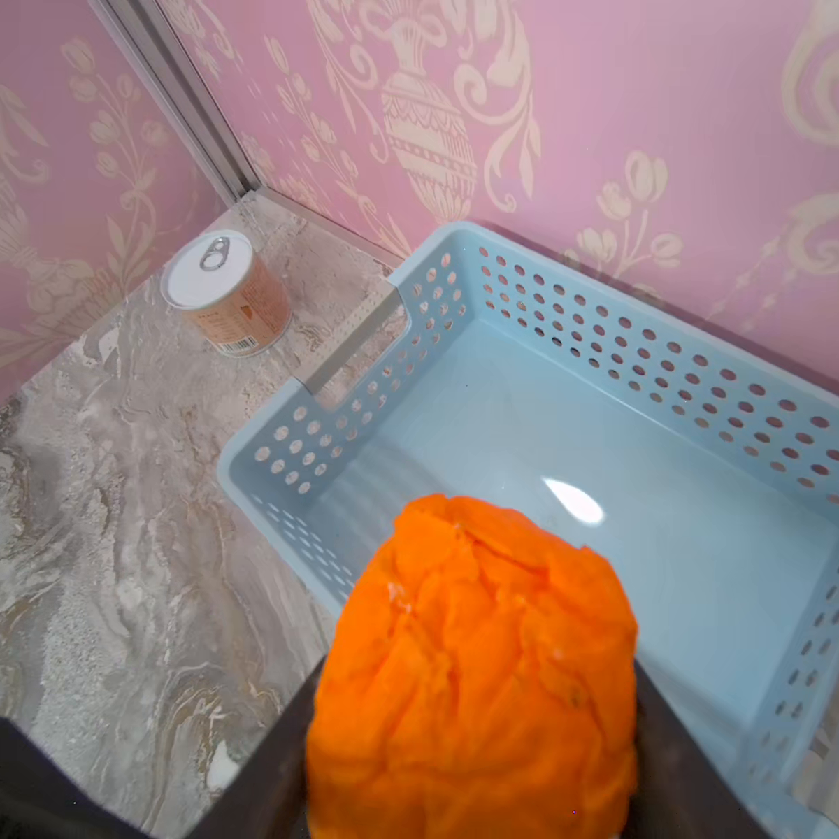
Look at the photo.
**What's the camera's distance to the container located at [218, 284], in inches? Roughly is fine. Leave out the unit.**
14

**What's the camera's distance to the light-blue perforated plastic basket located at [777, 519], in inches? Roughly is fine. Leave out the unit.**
11

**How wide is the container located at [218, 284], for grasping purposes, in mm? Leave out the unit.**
68

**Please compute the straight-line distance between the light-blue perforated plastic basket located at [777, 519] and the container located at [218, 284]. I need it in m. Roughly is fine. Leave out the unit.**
0.42

